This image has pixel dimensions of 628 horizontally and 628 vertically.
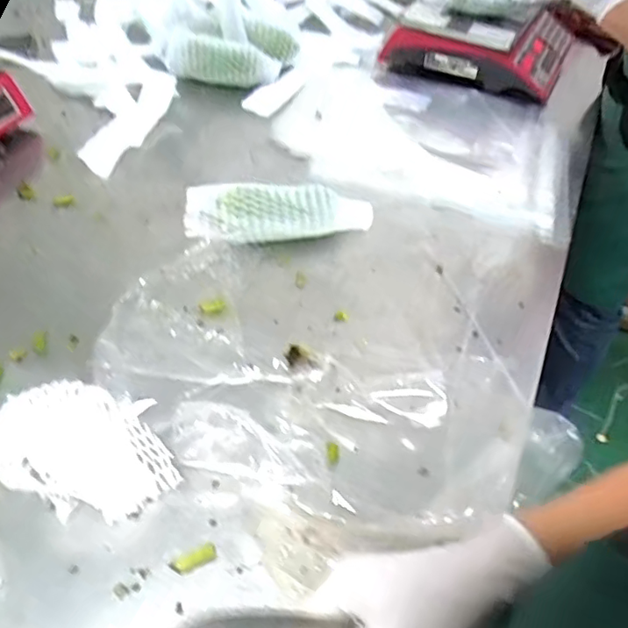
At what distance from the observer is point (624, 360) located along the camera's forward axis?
5.993 ft

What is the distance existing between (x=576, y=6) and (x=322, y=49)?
507 mm

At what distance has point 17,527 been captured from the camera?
514 millimetres

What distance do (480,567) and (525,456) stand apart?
0.300 metres

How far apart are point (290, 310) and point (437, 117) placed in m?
0.643

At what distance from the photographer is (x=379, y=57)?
1.147m

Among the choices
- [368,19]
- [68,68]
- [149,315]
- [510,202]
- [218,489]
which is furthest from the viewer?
[368,19]

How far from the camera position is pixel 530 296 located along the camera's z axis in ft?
2.449

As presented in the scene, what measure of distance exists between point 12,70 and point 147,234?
1.296 ft

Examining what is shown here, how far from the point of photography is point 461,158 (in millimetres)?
949

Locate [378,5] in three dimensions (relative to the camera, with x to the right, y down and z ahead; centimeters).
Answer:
(16.0, -76.6, 139.5)

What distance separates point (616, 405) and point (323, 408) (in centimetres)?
145.0

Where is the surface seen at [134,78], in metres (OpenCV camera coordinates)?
(-0.327, -0.430, 1.024)

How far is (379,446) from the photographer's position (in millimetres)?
593

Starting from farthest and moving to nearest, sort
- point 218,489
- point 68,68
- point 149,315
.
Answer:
point 68,68
point 149,315
point 218,489

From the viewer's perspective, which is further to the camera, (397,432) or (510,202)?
(510,202)

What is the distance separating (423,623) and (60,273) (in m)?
0.632

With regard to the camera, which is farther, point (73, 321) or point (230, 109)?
point (230, 109)

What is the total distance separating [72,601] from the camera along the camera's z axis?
0.476 m

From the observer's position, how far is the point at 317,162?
36.62 inches

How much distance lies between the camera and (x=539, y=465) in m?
0.570

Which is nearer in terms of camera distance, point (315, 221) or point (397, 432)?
point (397, 432)

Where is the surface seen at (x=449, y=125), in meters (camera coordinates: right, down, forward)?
(0.256, -0.356, 1.062)
